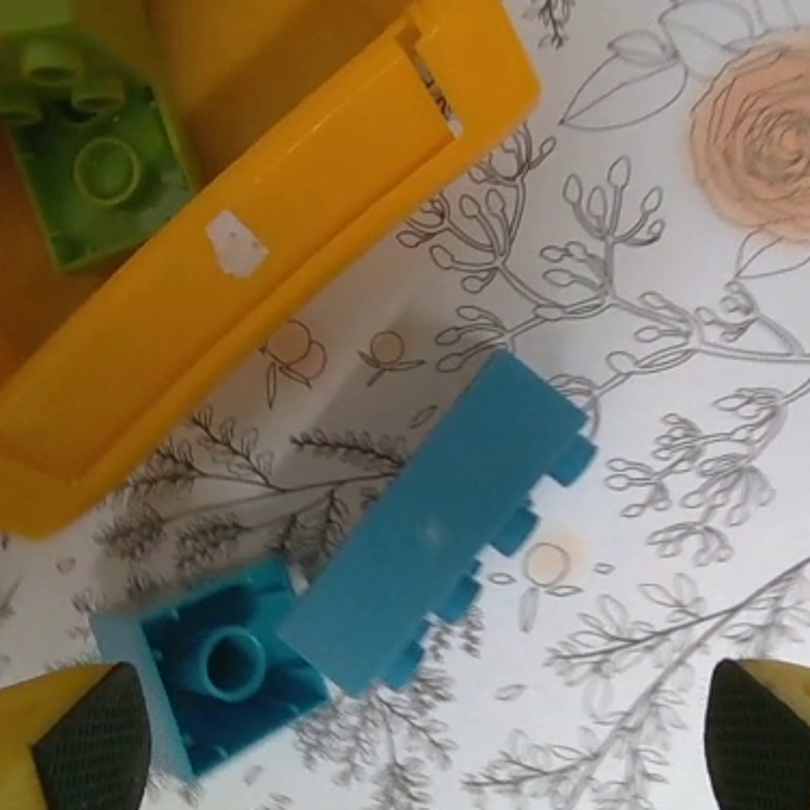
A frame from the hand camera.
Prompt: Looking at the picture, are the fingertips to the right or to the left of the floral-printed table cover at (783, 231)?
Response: left

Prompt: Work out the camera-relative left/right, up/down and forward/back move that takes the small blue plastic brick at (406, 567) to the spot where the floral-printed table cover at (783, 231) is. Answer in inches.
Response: right 2.9 inches, then up 2.4 inches, then forward 0.9 inches

